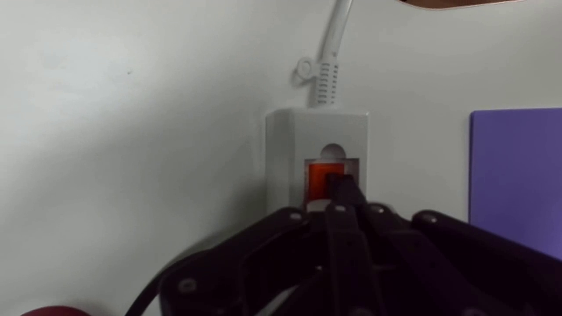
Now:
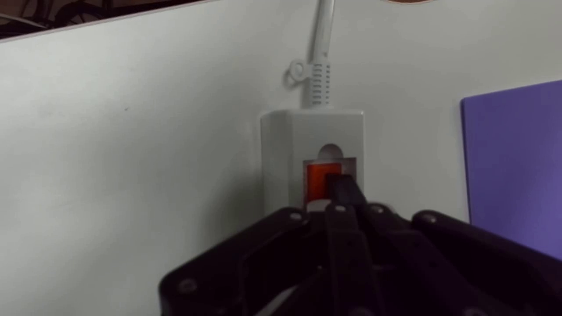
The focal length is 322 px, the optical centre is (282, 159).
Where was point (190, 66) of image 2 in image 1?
[199, 55]
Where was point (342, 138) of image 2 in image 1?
[346, 139]
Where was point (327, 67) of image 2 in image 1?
[335, 67]
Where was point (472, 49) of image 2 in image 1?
[485, 63]
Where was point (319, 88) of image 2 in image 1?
[325, 88]
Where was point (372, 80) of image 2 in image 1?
[380, 85]
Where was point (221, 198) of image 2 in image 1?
[218, 189]
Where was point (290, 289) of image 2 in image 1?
on the gripper
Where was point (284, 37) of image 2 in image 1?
[295, 35]
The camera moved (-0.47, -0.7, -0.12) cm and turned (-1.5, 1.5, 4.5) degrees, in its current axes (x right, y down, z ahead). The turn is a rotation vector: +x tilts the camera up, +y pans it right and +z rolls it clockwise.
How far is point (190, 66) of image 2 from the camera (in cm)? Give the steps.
Match in image 1: (199, 55)
Lens distortion: small
Without the rotation = (199, 55) rotated by (1.5, -1.5, -4.5) degrees = (181, 52)
Shift in y = 52 - 66 = -14 px
Pixels from centre = 52 - 159 = -107 px
Depth = (focal length * move down - pixels from centre * move ahead) / shift = (322 * (-0.7) - (-107) * (-0.12)) / (-14) = (-225.4 - 12.84) / (-14) = -238.24 / (-14) = 17.0 cm
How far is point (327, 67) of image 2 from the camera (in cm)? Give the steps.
Match in image 1: (335, 67)
Lens distortion: small
Without the rotation = (335, 67) rotated by (1.5, -1.5, -4.5) degrees = (319, 55)
Shift in y = 55 - 67 = -12 px
Pixels from centre = 55 - 159 = -104 px
Depth = (focal length * move down - pixels from centre * move ahead) / shift = (322 * (-0.7) - (-104) * (-0.12)) / (-12) = (-225.4 - 12.48) / (-12) = -237.88 / (-12) = 19.8 cm
